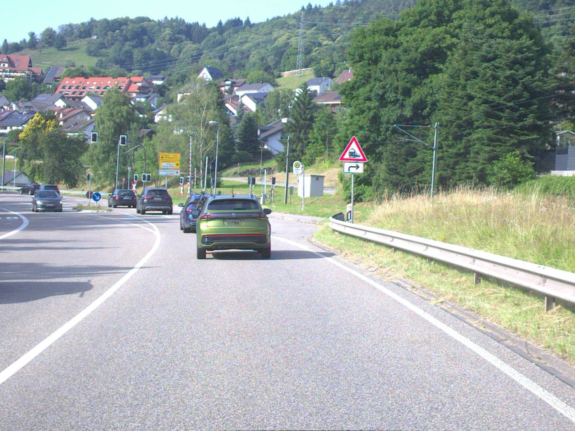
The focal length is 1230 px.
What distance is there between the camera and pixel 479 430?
26.3 ft

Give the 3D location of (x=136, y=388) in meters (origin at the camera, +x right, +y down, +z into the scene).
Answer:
(-1.17, 1.34, 9.56)

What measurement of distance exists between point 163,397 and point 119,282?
38.3 ft

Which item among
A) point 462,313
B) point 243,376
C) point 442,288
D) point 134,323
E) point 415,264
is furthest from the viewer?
point 415,264

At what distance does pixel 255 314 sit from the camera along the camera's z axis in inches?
609

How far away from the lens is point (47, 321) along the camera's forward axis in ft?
47.9

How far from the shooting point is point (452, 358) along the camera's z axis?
1145cm

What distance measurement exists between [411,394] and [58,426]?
9.03ft

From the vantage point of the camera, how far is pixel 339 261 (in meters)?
26.8

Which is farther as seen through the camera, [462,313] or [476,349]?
[462,313]

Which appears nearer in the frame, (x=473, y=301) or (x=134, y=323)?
(x=134, y=323)

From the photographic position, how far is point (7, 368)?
10716 mm

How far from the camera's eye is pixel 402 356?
1156 centimetres

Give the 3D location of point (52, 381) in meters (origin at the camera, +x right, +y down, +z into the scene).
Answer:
(-1.90, 1.34, 10.02)

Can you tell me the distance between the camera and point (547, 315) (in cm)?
1347

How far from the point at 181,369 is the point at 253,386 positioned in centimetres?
112

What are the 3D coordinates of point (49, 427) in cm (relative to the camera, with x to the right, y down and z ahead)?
(-156, 137, 806)

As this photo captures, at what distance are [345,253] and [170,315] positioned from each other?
14.7m

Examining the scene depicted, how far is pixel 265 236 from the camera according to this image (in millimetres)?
27119

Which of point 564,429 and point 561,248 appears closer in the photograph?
point 564,429

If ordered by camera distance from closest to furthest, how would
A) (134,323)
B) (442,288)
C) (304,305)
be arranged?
(134,323) → (304,305) → (442,288)

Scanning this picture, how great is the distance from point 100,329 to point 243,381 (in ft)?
13.3

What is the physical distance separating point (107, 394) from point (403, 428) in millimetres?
2521
